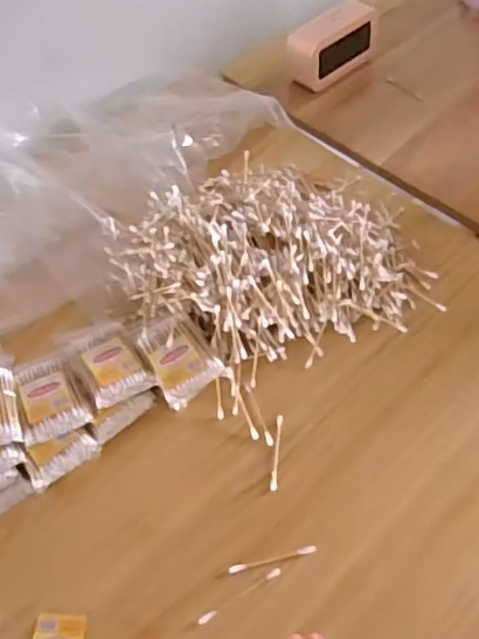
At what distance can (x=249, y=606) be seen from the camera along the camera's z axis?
553mm

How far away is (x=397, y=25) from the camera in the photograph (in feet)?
3.377

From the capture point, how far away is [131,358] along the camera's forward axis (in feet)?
2.104

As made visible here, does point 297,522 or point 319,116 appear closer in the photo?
point 297,522

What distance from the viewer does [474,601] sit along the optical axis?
0.540m

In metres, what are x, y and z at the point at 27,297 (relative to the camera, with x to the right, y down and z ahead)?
(-0.232, -0.025, 0.772)

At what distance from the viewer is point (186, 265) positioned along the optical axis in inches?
25.96

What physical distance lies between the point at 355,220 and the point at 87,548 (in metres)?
0.402

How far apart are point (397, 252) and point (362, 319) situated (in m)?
0.088

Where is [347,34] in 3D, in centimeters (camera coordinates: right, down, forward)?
(14.8, -39.1, 91.9)

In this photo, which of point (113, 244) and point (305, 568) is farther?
point (113, 244)

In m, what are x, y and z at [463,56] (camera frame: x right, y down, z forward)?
(0.332, -0.390, 0.984)

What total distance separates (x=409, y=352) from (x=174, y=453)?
9.74 inches

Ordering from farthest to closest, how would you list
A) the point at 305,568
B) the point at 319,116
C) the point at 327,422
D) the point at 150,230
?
the point at 319,116, the point at 150,230, the point at 327,422, the point at 305,568

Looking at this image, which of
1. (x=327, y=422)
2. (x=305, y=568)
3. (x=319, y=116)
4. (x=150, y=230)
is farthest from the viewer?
(x=319, y=116)

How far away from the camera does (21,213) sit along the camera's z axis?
74.7 centimetres

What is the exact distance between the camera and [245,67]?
98.8 cm

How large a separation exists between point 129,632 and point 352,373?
29.6cm

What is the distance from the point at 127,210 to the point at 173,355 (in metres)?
0.242

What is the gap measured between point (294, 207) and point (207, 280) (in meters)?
0.140

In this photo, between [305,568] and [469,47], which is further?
[469,47]

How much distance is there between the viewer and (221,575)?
22.36 inches

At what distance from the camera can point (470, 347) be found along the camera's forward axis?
67.2 centimetres
